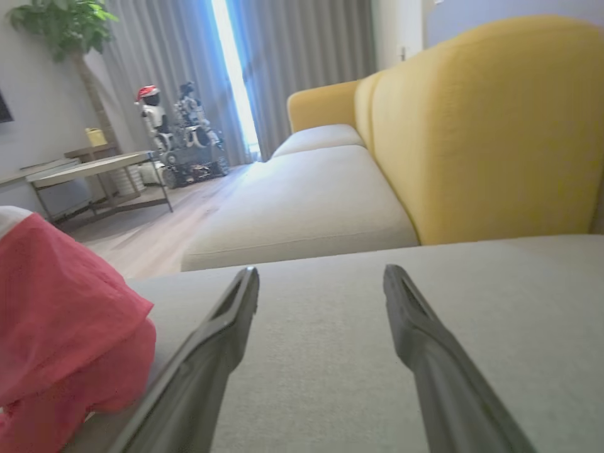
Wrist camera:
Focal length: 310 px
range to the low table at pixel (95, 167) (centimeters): 213.0
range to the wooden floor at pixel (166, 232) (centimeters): 202.0
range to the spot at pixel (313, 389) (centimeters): 25.9
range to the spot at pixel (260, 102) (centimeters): 375.4
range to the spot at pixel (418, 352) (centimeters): 7.6
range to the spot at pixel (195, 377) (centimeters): 6.7
